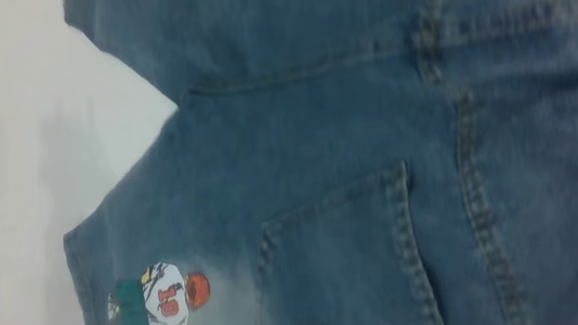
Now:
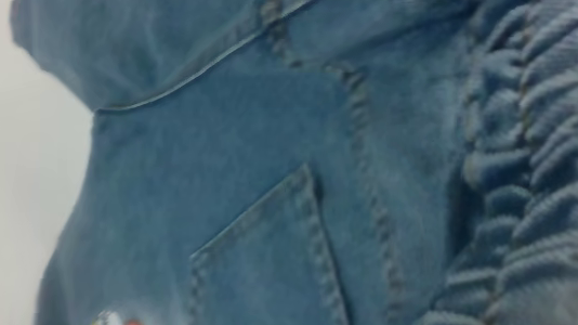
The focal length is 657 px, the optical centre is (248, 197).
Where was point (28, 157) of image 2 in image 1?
[61, 131]
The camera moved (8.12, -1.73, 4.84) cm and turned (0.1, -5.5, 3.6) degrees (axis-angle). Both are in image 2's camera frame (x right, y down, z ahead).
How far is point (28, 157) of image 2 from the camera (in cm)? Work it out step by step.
In image 1: (61, 131)
Lens distortion: small
With the camera's turn undone = (61, 131) rotated by (-0.1, 5.5, -3.6) degrees = (124, 143)
Disparity in x = 124 - 28 = 96 px
Pixels from centre = 124 - 248 = -124 px
Depth = (focal length * move right - pixels from centre * move ahead) / disparity = (657 * 8.12 - (-124) * 4.84) / 96 = (5334.84 - (-600.16)) / 96 = 5935 / 96 = 61.8 cm
